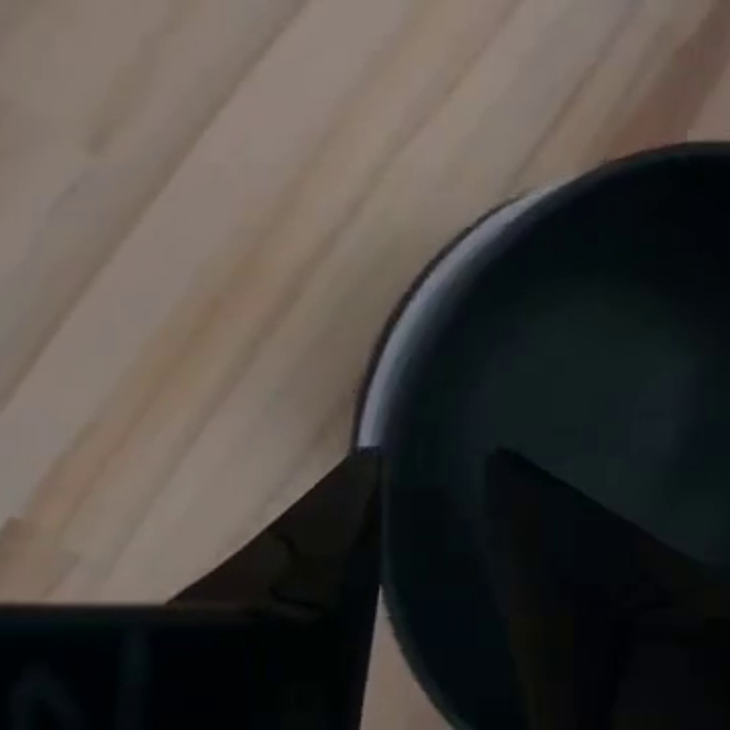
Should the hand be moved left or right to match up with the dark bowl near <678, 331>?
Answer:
right
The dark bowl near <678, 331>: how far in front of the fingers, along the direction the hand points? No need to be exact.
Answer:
about 9 cm
